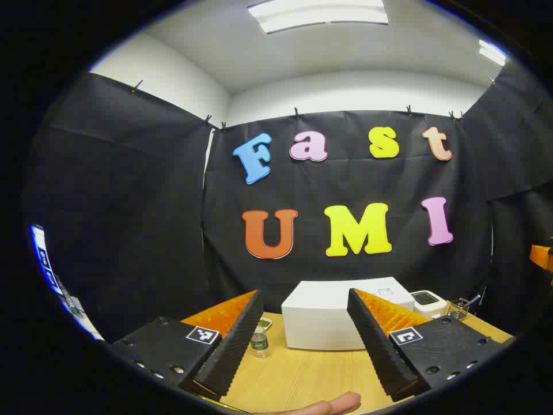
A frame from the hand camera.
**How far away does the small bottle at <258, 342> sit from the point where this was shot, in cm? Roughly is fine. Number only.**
41

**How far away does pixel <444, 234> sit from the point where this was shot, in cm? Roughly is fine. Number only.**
67

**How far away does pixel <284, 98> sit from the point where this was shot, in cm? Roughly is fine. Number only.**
154

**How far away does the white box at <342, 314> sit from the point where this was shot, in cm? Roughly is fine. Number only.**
42

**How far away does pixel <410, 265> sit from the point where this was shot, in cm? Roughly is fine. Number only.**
72

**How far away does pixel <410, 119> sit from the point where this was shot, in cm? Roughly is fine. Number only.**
86

